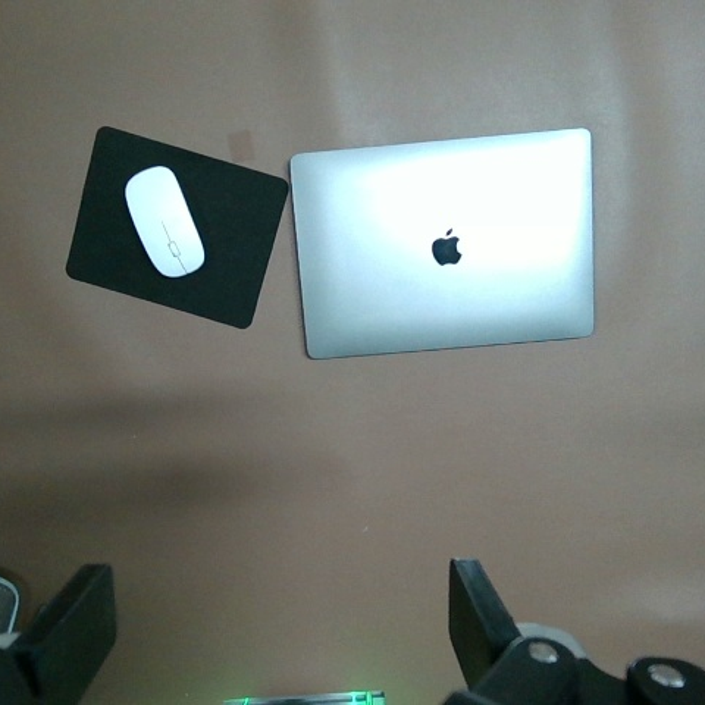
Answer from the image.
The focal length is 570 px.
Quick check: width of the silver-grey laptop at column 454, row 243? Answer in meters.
0.210 meters
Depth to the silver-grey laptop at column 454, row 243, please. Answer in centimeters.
58.6 centimeters
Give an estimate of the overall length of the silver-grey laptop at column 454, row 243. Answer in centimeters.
30.2 centimeters
